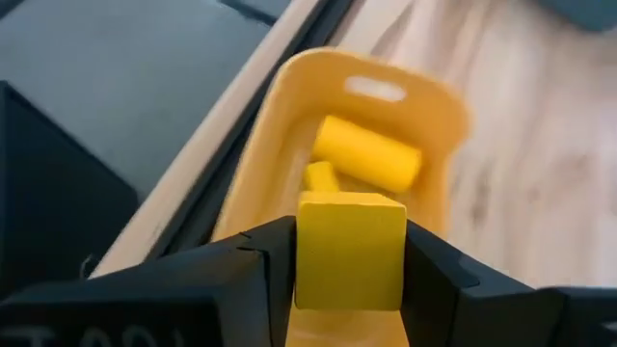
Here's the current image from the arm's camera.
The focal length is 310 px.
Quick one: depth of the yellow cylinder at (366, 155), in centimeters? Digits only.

17.8

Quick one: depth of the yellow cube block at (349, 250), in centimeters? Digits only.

8.4

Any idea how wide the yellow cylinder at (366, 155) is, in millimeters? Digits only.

29

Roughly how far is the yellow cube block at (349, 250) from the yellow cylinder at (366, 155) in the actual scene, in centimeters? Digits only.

10.1

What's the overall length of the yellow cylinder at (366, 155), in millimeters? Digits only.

61

